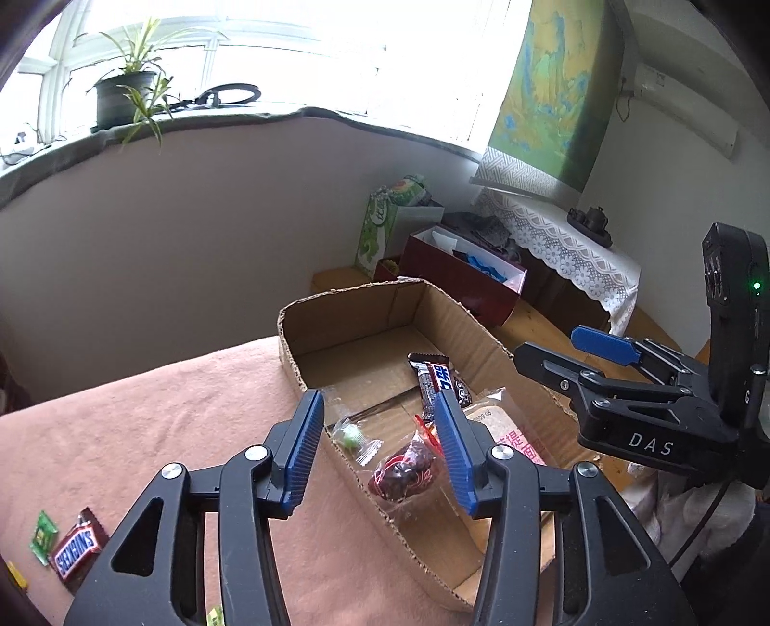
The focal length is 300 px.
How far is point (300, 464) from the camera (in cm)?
8.0
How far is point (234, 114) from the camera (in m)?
0.424
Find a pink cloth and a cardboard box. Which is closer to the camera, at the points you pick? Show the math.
Pink cloth: pixel (177, 403), depth ≈ 20.1 cm
Cardboard box: pixel (490, 298), depth ≈ 67.1 cm
Depths: 20.1 < 67.1
Closer to the camera: pink cloth
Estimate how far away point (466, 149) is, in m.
0.856
